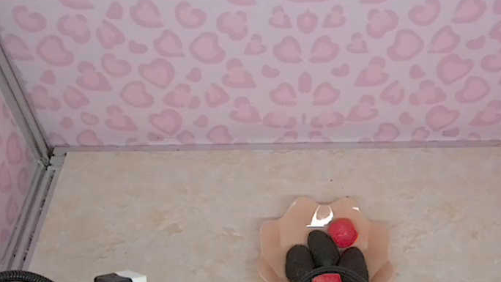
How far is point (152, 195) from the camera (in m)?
1.17
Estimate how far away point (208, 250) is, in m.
1.06
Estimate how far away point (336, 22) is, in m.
1.04
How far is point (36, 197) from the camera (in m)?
1.19
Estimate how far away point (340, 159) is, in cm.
121.1
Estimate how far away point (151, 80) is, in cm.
113.0
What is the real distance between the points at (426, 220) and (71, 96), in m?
0.79
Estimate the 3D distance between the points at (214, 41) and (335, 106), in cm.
29.6
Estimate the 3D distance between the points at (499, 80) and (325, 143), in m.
0.39
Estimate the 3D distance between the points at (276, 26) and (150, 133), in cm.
39.6
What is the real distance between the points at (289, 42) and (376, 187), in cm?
34.6
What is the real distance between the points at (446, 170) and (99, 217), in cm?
74.1
